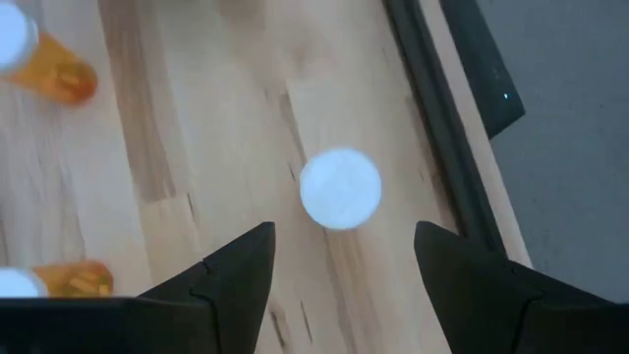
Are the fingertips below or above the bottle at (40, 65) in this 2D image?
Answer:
In the 2D image, the fingertips are below the bottle at (40, 65).
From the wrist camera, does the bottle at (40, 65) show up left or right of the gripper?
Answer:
Looks like left.
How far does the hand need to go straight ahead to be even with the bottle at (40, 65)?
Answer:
11.7 cm more.
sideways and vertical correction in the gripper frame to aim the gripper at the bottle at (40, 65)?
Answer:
You'd move 18.6 cm to the left and 5.3 cm up.
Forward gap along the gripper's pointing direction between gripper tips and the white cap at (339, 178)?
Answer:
That'd be 6.9 cm.
